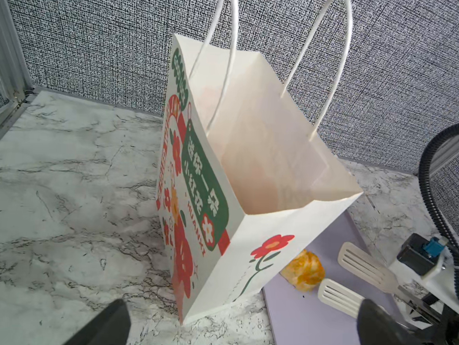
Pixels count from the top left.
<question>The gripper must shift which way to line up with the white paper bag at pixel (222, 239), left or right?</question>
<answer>left</answer>
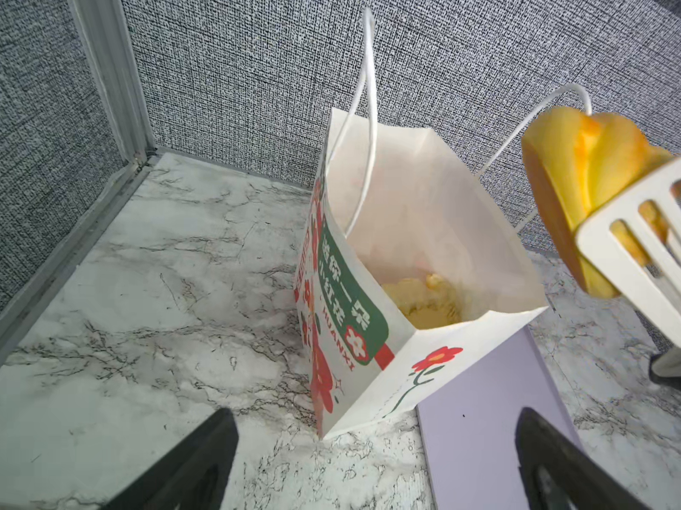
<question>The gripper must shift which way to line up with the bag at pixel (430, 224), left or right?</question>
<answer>right</answer>
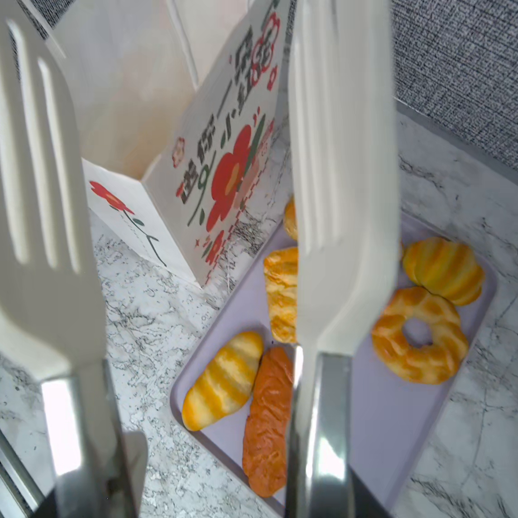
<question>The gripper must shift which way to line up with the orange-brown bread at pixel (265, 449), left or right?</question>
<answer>right</answer>
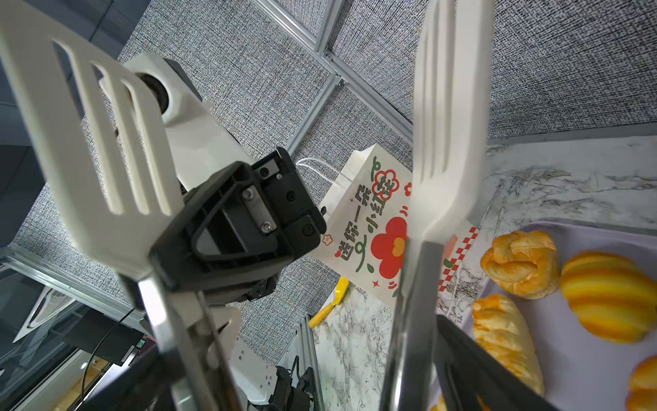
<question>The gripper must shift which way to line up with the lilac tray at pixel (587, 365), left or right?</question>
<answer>right</answer>
